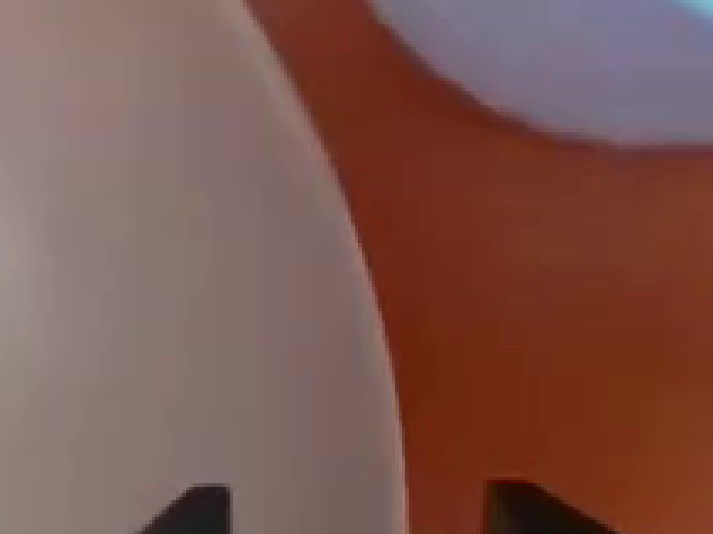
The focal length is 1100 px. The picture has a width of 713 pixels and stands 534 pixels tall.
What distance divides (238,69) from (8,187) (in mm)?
37

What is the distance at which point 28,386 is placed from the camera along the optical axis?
15.4cm

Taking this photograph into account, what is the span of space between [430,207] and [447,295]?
0.041ft

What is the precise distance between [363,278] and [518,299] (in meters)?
0.024

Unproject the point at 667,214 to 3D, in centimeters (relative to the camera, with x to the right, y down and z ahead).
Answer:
(4.3, -0.7, 15.8)

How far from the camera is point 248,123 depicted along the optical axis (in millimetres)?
147

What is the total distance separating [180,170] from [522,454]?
2.46 inches

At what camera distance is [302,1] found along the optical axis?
6.08 inches

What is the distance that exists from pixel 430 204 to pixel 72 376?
0.057m

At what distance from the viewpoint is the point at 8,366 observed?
154 mm

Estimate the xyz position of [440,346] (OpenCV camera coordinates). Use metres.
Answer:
(0.012, 0.011, 0.157)

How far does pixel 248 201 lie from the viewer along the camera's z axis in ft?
0.488

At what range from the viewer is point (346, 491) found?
15.0 cm

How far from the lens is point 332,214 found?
0.147 m

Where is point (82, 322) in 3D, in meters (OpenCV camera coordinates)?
(-0.039, 0.008, 0.154)

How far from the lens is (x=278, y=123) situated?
14.7 cm

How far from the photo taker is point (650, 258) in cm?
15.8

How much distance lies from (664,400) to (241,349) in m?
0.060
